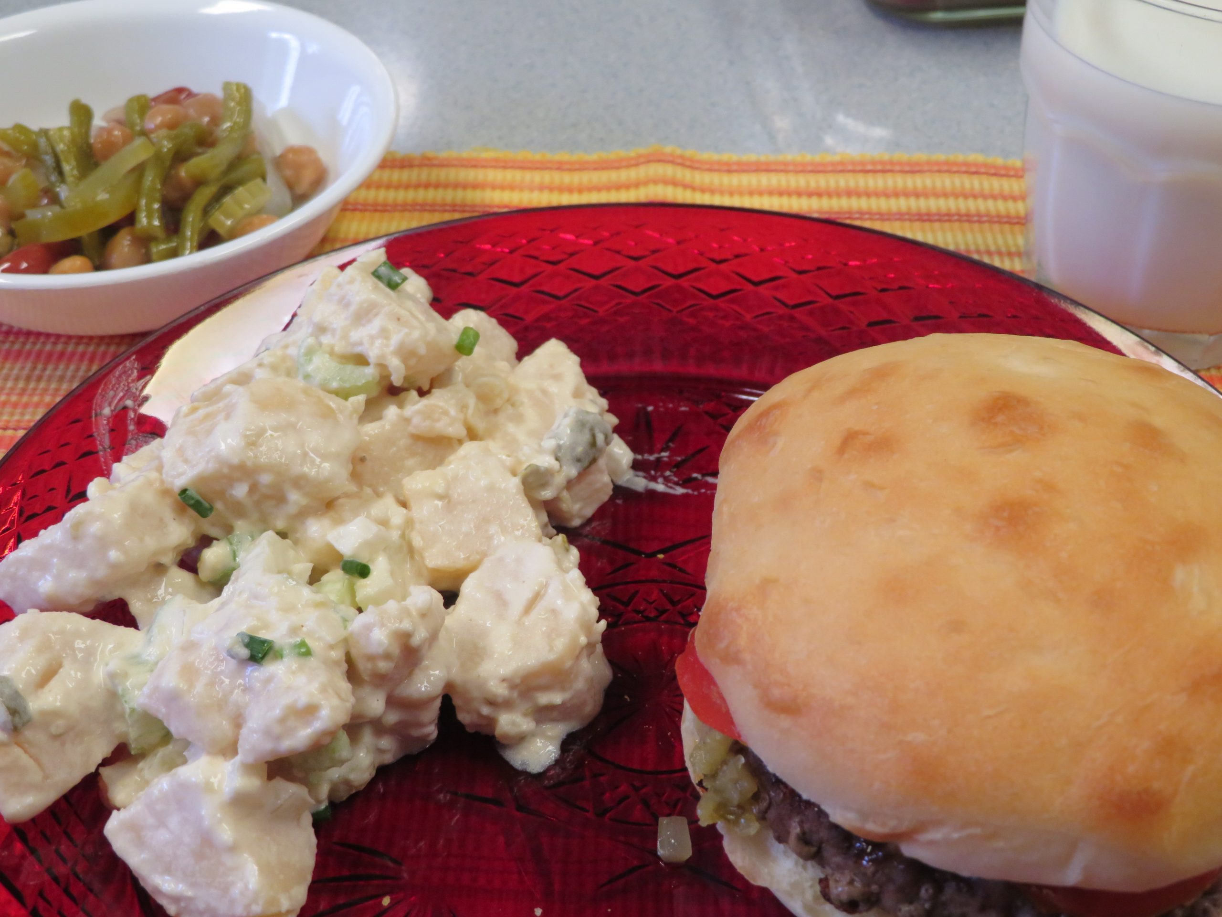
Q: Pixel [532, 483] is how far from the camera? Report lengths in cm. Roughly is fine.
A: Roughly 28 cm from the viewpoint.
Q: Can you tell how far the green bean at [79, 215] is from the camera? Report lengths in cm. Roughly is fine.
A: Looks like 33 cm.
Q: Would you say pixel [476, 98] or the diced potato chunk at [524, 652] is farther from the camera?
A: Pixel [476, 98], I'd say.
Q: What's the length of the vector from pixel [23, 711] to the diced potato chunk at [524, 652]? Report lengths in cm. Roughly is fine.
A: Approximately 8 cm.
Q: What's the as-the-crow-flies distance from the tomato slice at [703, 691] to the green bean at [79, 215]? Report lengths in cm. Roughly is fine.
A: Straight line: 17 cm.
Q: Estimate the real-world distance between pixel [955, 369] and the diced celery piece at [137, 717]. Report lengths in cm. Roughly is fine.
A: Best guess: 14 cm.
Q: Give the depth of the tomato slice at [703, 691] relative to the camera. Report lengths in cm. Roughly is fine.
A: I'd estimate 24 cm.
Q: I'd like the distance from the camera to the diced celery piece at [137, 717]. Report lengths in cm. Roughly is fine.
A: The camera is 24 cm from the diced celery piece at [137, 717].
